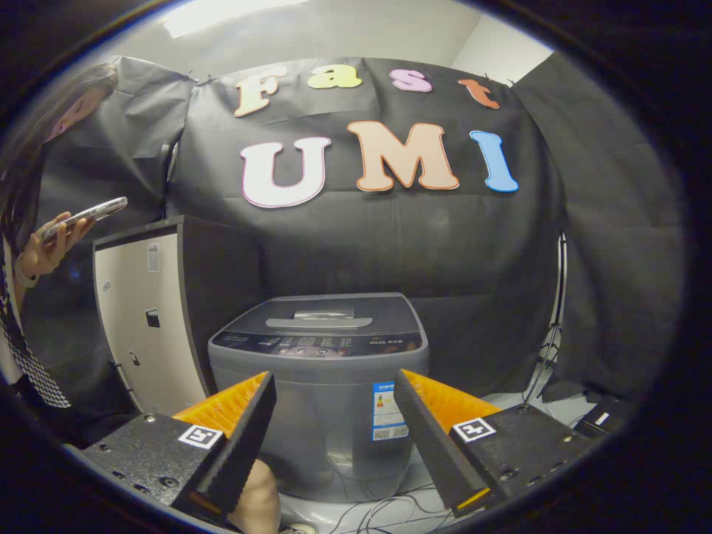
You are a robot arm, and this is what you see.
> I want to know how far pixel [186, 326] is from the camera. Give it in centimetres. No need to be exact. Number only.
31
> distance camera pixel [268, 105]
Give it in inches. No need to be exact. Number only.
28
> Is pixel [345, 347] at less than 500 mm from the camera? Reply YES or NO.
YES
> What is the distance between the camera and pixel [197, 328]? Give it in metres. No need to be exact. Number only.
0.32
